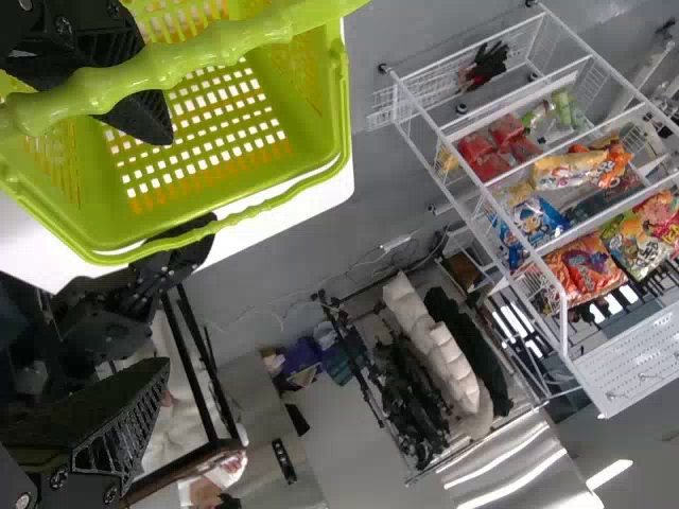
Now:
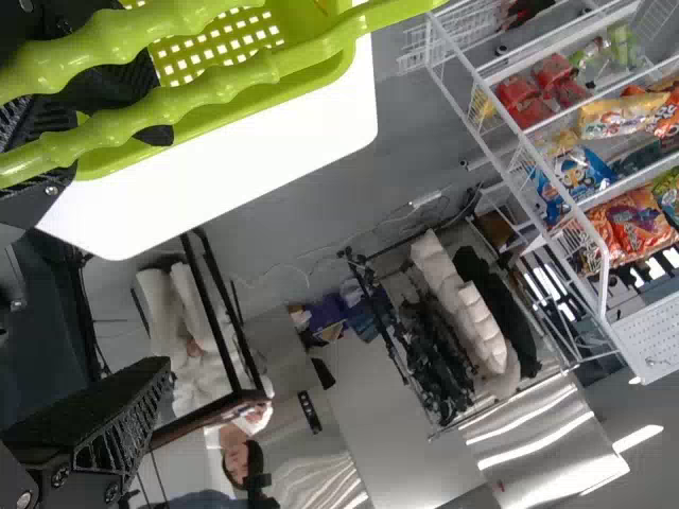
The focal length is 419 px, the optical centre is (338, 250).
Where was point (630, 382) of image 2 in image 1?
[598, 417]
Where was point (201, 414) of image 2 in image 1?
[176, 465]
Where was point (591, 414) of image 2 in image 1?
[564, 451]
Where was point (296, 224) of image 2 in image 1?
[271, 268]
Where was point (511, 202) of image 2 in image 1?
[477, 245]
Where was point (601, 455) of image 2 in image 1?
[575, 493]
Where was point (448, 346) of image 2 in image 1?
[422, 387]
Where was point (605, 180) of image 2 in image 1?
[559, 227]
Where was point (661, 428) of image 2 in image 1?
[630, 463]
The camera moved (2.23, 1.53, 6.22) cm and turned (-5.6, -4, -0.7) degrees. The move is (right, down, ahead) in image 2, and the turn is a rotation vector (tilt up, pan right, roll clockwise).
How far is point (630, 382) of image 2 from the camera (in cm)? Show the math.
In image 1: (598, 417)
Lens distortion: small
With the camera's turn undone = (598, 417) rotated by (5.6, 4, 0.7) degrees = (629, 381)
Parallax in x = 629 - 630 = -1 px, too small to triangulate
Estimated depth ≈ 644.5 cm
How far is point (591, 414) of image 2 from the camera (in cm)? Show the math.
In image 1: (564, 451)
Lens distortion: small
With the camera's turn undone = (564, 451) rotated by (5.6, 4, 0.7) degrees = (590, 412)
Parallax in y = 412 - 414 = -2 px, too small to triangulate
Estimated depth ≈ 324.7 cm
